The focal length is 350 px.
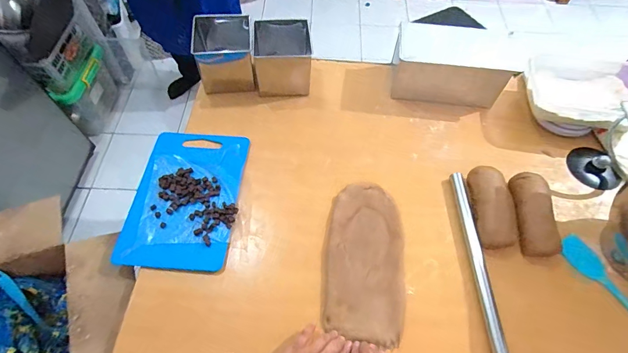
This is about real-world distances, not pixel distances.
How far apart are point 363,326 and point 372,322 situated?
0.60 inches

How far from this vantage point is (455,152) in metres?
0.77

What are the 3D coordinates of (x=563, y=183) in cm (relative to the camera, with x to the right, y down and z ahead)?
(50.2, 1.3, 71.5)

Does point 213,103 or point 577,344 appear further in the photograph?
point 213,103

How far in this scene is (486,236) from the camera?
0.63 m

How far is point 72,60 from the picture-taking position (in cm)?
147.8

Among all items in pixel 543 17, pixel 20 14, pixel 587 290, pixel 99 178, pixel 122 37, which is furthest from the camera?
pixel 543 17

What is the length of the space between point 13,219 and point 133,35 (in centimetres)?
156.0

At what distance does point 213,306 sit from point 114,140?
4.260ft

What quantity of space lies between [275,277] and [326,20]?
1.84 meters

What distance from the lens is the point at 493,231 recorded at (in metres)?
0.62

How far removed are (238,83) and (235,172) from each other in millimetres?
251

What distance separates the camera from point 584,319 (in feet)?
1.97

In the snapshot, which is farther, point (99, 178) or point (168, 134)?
point (99, 178)

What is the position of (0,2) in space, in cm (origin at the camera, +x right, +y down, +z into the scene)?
(-106.1, -59.2, 120.2)

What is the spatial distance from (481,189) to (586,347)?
30.8 centimetres

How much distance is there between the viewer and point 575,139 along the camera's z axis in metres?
0.76

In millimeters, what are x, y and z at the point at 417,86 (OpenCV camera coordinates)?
(224, -196, 769)

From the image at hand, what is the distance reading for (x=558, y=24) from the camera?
2117 millimetres

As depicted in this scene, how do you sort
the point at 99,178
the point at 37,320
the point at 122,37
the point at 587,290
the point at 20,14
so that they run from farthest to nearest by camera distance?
1. the point at 122,37
2. the point at 99,178
3. the point at 20,14
4. the point at 37,320
5. the point at 587,290

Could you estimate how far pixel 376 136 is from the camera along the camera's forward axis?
0.78m

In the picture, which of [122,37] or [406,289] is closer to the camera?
[406,289]

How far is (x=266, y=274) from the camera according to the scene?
2.064 ft
